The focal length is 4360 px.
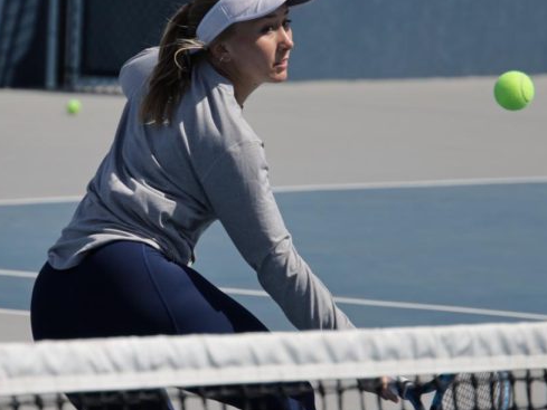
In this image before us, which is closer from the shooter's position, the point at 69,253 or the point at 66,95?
the point at 69,253

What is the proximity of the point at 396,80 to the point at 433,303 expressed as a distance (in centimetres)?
2369

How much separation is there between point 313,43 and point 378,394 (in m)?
32.2

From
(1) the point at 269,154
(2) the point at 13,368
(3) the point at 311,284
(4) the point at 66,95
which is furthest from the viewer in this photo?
(4) the point at 66,95

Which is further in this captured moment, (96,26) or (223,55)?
(96,26)

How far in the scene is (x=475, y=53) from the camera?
43134 mm

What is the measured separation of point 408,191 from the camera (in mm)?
26344

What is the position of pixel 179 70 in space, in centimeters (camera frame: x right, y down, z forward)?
(-20, -28, 908)

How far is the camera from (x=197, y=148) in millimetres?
8890

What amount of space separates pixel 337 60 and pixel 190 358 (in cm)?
3375

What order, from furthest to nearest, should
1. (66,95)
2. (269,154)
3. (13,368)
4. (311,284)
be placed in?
(66,95)
(269,154)
(311,284)
(13,368)

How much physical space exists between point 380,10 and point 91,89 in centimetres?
392

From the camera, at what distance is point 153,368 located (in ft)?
24.9

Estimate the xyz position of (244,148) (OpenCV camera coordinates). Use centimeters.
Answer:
(-6, -12, 882)

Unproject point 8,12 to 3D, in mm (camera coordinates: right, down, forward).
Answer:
(-2322, -1686, 38129)

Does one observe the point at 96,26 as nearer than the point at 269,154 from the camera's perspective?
No

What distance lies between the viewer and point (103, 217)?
9.14 meters

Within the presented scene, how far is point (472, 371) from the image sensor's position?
811 centimetres

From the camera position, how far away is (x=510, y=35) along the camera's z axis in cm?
4352

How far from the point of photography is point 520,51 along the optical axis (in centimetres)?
4377

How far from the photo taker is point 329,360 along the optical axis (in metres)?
7.87

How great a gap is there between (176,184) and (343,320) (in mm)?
452

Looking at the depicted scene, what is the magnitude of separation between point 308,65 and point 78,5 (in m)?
3.19
